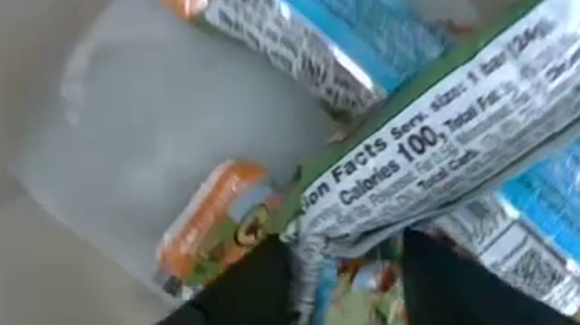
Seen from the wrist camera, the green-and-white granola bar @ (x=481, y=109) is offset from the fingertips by 0.8 in right.
